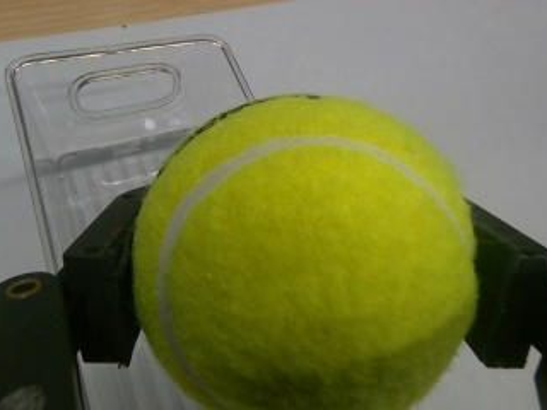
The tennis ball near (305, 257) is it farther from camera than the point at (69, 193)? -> No.
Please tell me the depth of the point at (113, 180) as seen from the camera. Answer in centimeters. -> 22.4
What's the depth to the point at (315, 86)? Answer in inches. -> 11.8
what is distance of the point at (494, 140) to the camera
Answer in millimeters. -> 325
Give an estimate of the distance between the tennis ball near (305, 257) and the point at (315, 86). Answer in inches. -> 10.9
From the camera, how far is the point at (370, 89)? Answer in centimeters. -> 31.4
